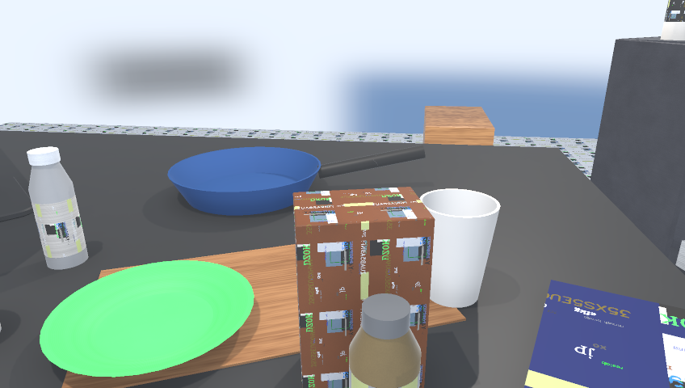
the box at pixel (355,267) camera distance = 32.2 cm
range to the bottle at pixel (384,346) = 29.2 cm
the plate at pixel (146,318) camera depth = 46.0 cm
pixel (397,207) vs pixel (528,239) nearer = Pixel (397,207)
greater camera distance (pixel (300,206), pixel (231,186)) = Pixel (231,186)
